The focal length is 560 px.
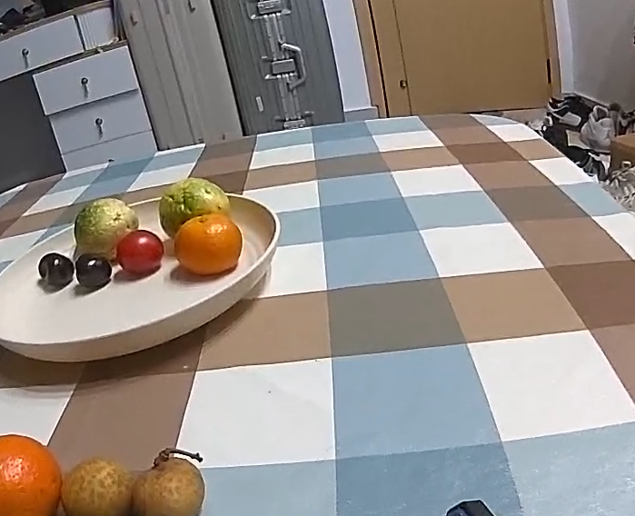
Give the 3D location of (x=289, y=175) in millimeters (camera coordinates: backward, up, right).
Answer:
(-531, 79, -25)

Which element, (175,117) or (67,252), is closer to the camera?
(67,252)

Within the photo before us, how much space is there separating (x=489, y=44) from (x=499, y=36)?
6.9cm

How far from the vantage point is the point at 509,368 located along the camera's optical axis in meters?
0.25

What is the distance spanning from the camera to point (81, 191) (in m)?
0.62

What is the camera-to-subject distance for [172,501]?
0.574 feet

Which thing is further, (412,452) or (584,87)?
(584,87)

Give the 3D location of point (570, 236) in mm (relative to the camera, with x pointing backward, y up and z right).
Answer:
(-359, 20, 175)

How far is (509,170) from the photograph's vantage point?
48.5 centimetres

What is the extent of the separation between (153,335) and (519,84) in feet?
8.68

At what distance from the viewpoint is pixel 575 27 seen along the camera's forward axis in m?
2.29

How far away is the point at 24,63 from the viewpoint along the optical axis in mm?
1711

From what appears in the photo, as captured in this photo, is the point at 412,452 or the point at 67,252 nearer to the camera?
the point at 412,452

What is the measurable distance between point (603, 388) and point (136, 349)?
231 mm

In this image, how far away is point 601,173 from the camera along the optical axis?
153.1 centimetres

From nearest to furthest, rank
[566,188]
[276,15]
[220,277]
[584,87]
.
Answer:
[220,277]
[566,188]
[276,15]
[584,87]

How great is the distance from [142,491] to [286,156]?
1.496 ft

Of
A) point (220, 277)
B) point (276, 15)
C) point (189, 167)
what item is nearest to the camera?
point (220, 277)

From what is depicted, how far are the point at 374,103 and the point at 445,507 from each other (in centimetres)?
244.9

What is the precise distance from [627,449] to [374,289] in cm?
17.1

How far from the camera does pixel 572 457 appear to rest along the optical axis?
0.20 meters

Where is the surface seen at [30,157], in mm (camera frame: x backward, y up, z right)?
(-2217, 487, -1238)

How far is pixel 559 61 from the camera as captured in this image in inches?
95.92
